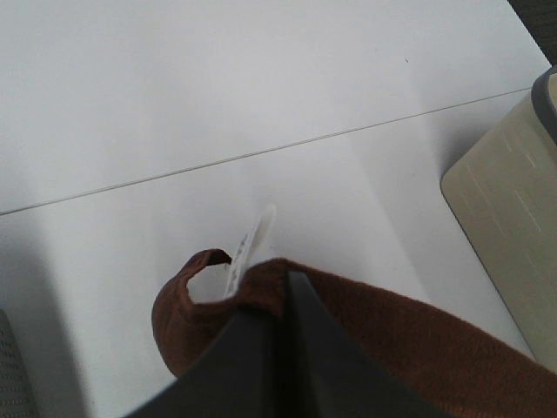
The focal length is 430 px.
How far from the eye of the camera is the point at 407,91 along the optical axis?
66.1 centimetres

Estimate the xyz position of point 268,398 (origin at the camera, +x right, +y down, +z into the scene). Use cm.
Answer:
(-0.1, 3.2, 6.6)

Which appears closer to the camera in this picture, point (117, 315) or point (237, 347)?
point (237, 347)

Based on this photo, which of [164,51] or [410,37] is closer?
[164,51]

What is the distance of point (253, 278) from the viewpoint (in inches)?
4.34

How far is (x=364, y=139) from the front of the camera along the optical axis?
1.997 feet

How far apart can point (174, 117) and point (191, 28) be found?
15.3cm

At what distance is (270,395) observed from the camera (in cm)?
6.5

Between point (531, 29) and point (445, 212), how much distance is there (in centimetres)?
180.4

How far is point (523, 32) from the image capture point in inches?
30.50

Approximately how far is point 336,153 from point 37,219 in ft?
1.22

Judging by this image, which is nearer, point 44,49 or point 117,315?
point 117,315

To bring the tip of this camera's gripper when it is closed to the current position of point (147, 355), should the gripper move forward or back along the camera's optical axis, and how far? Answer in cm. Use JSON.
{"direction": "forward", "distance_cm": 32.2}

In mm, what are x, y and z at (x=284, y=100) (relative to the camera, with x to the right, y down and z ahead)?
(10, -126, 607)

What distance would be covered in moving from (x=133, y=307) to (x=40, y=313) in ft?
0.29

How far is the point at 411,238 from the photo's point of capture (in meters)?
0.56

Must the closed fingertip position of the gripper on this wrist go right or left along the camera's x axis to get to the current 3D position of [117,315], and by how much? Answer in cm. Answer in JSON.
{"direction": "left", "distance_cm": 16.7}

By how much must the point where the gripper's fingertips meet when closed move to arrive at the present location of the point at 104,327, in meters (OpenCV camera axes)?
(-0.177, 0.110, 0.324)

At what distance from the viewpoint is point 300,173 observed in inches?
22.26

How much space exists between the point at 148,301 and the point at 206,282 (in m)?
0.07

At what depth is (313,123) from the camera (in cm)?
60.2

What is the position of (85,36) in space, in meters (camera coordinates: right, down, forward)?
(-0.257, -0.207, 0.583)

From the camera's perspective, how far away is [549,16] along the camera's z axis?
6.609ft

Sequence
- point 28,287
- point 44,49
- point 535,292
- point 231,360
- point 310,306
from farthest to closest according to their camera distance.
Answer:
point 44,49
point 535,292
point 28,287
point 310,306
point 231,360

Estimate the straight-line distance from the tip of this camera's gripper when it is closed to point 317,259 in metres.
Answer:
0.41

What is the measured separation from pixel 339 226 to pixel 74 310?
31.5cm

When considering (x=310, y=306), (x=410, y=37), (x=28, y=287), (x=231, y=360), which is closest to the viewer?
(x=231, y=360)
